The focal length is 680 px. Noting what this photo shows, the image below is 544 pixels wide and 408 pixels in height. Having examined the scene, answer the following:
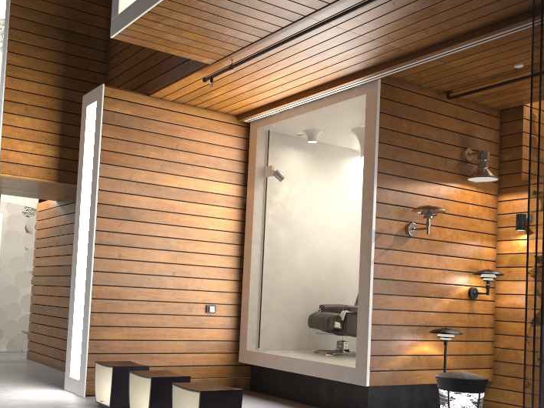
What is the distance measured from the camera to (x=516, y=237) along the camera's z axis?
22.3 ft

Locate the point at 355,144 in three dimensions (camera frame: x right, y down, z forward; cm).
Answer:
(99, -70, 823)

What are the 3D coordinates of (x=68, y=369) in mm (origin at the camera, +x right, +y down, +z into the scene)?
(-2077, 1692, 6787)

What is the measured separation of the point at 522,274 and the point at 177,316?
349cm

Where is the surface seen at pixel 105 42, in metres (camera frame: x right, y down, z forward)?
(-1.97, -1.90, 8.15)

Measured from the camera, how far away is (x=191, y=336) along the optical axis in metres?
7.15

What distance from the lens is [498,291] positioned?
22.6ft

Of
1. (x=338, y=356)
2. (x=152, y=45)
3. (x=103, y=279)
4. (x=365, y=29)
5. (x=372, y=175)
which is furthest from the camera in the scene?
(x=338, y=356)

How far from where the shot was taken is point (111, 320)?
6.63 metres

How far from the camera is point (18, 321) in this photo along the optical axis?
10429mm

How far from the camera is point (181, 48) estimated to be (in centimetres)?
574

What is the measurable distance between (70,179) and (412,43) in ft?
13.8

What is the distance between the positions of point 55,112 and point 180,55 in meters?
2.48

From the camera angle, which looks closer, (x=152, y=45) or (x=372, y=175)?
(x=152, y=45)

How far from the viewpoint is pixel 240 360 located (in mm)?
7388

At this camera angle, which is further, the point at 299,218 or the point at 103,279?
the point at 299,218

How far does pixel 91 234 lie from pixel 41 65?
226 centimetres

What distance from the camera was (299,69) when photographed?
6141 millimetres

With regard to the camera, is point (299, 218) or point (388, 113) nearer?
point (388, 113)

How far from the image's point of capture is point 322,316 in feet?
23.9

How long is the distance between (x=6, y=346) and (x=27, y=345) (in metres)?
0.50

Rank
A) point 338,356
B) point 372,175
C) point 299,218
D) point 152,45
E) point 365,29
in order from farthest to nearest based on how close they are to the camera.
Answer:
point 299,218
point 338,356
point 372,175
point 152,45
point 365,29

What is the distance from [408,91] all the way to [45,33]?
13.5 feet
